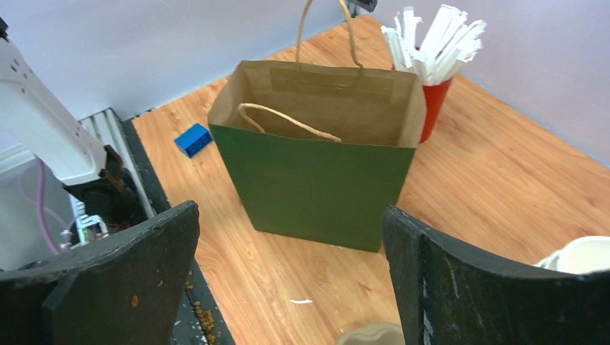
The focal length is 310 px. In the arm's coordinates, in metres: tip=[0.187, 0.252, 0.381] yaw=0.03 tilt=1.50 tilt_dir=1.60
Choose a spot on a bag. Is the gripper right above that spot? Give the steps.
Bag: at (316, 126)
Spot straight below the gripper: (311, 329)
Offset right in the picture: about 0.017 m
Offset up in the picture: about 0.240 m
Picture right, in the arm's axes = (cos(yaw), sin(yaw)) = (cos(0.03), sin(0.03)) = (1.000, 0.030)
Picture up, in the arm's axes = (-sin(yaw), cos(yaw)) = (-0.030, 1.000)
Move = offset right * picture right + offset up * picture up = 0.017 * (1.000, 0.030) + 0.240 * (-0.030, 1.000) = (0.010, 0.241) m
New position = tip + move = (0.187, 0.252) + (0.010, 0.241) = (0.197, 0.493) m
Distance to move = sqrt(0.010^2 + 0.241^2) = 0.241 m
Lined up (within 0.02 m)? 0.241 >= 0.02, so no
